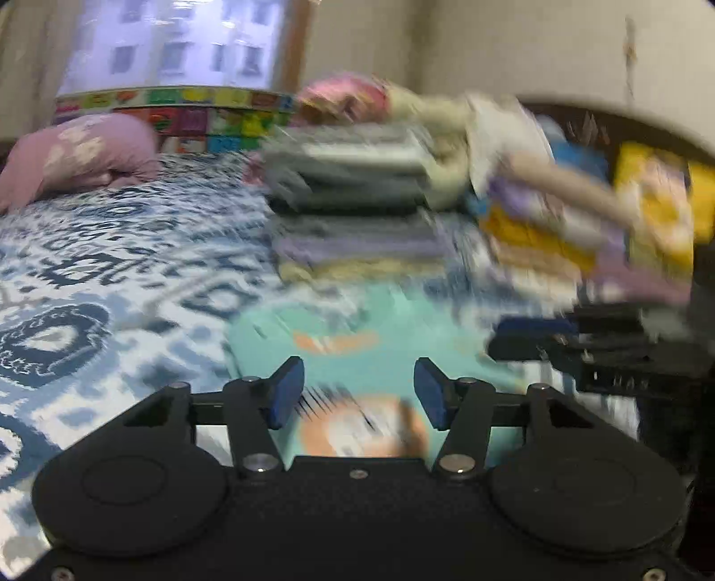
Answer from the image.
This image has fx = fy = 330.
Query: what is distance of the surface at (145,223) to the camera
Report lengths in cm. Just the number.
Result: 57.8
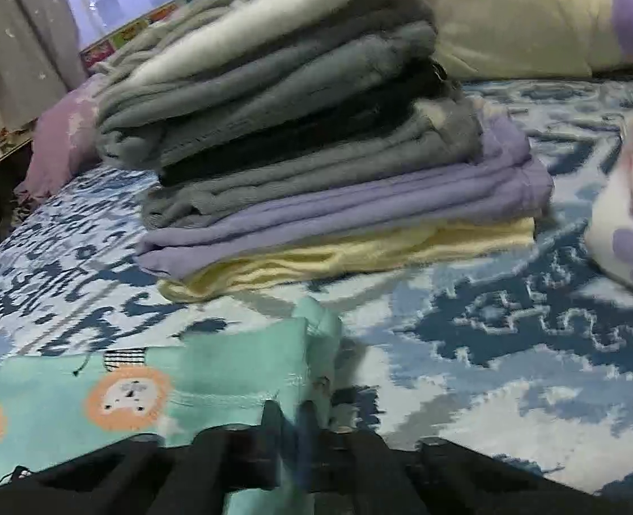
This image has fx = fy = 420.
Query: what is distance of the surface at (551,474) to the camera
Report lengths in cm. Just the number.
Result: 13.3
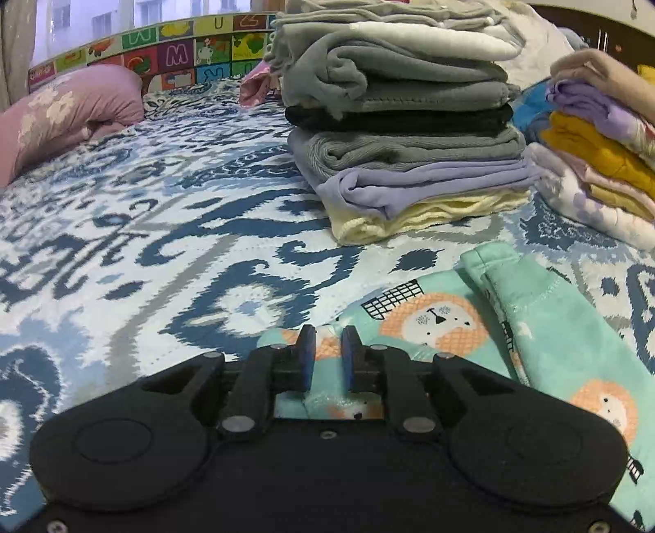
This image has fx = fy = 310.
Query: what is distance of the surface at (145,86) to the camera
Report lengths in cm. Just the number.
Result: 104.2
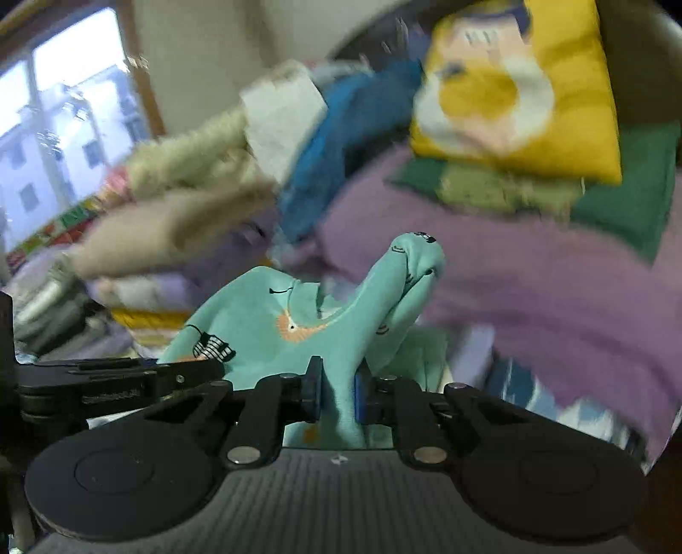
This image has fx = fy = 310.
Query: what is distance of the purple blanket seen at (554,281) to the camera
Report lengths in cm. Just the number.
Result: 23.1
